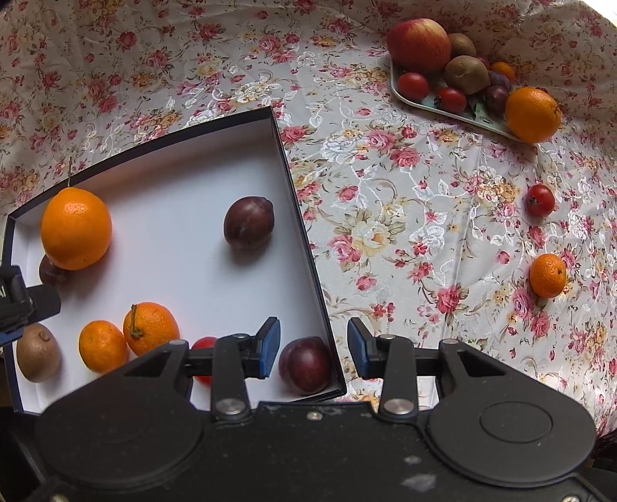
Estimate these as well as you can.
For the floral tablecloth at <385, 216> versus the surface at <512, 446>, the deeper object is the floral tablecloth at <385, 216>.
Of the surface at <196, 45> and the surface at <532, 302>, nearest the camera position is the surface at <532, 302>.
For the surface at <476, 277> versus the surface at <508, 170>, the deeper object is the surface at <508, 170>.
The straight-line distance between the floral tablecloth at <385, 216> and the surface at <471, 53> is 250 mm.
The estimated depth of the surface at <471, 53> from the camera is 246 mm.
